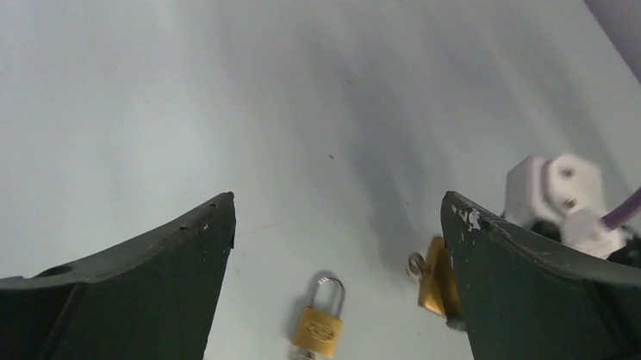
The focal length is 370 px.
**Question:** Is the brass padlock near (315,338) within a radius of 0.1 m around the gripper fingertips?
(A) No
(B) Yes
**Answer:** (A)

